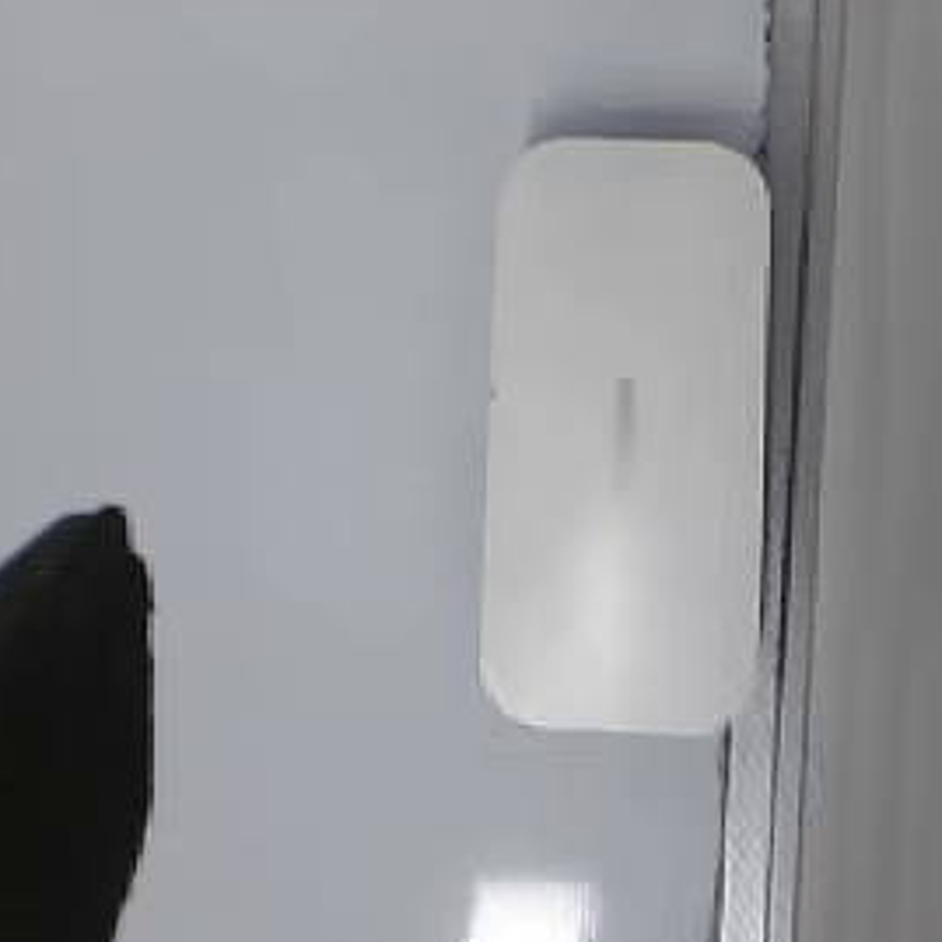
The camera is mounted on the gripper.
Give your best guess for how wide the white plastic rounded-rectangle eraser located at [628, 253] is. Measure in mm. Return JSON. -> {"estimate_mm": 63}
